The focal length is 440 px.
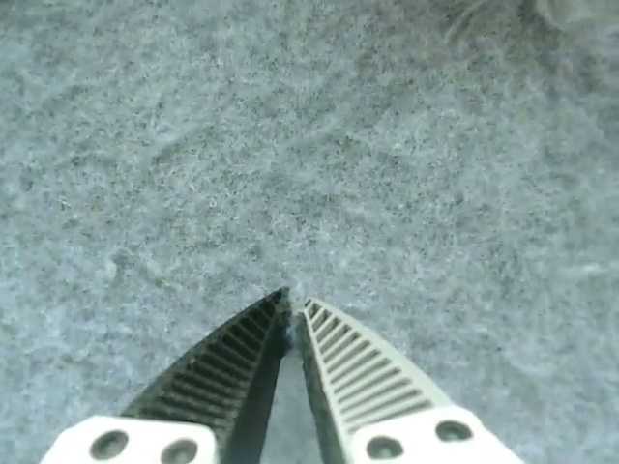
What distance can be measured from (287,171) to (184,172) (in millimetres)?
33

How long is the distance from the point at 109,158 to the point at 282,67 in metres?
0.063

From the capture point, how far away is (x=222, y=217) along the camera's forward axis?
0.137 m

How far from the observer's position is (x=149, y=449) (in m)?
0.072

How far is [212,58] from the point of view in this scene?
14.4 cm

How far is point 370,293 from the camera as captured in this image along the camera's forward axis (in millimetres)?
132

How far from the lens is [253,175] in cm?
13.8

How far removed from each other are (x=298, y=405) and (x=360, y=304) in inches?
1.33

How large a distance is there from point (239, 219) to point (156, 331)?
0.042 meters

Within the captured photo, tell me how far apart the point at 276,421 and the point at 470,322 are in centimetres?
6.3

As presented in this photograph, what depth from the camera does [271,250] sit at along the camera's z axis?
0.443 ft

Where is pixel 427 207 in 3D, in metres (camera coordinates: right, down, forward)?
(0.037, -0.007, 0.134)

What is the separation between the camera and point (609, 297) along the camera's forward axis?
0.127 m

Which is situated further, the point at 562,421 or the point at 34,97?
the point at 34,97

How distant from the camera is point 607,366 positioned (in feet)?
0.409

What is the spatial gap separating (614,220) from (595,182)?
13mm

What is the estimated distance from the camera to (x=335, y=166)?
0.137m

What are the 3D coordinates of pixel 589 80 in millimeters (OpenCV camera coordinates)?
(88, -46, 136)

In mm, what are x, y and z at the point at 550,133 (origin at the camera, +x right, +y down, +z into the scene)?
(74, -29, 134)
